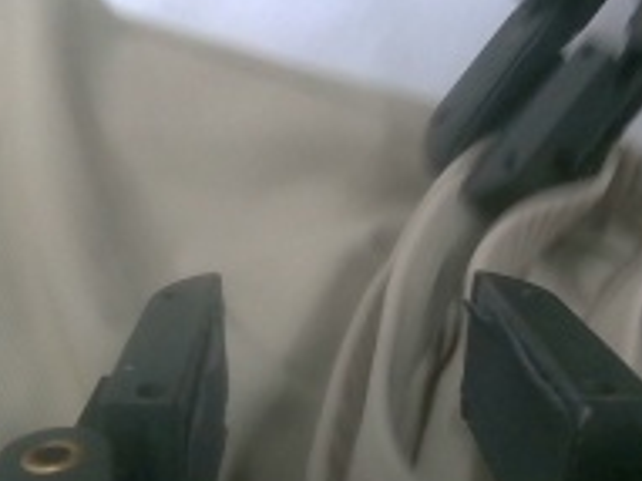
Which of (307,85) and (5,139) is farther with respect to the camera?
(307,85)

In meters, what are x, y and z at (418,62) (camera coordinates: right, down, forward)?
(0.030, -0.055, 0.233)

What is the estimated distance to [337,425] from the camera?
12.8 cm

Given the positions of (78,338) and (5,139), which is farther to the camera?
(5,139)

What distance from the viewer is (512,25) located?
166 mm

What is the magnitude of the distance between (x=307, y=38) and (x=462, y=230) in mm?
106

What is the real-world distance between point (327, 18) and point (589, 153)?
0.120 metres

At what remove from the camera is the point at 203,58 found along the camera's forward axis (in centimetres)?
20.7

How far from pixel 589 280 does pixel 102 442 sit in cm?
13.2

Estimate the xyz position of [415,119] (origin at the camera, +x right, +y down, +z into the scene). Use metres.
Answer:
(0.025, -0.033, 0.204)

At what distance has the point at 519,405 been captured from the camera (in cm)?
8.3

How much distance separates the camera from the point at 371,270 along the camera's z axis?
0.552 ft

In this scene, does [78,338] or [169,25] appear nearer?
[78,338]

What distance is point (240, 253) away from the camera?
0.171 meters

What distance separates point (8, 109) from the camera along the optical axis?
0.177m

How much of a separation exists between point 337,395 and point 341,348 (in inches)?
0.92

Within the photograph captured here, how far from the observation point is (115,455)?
0.069 m
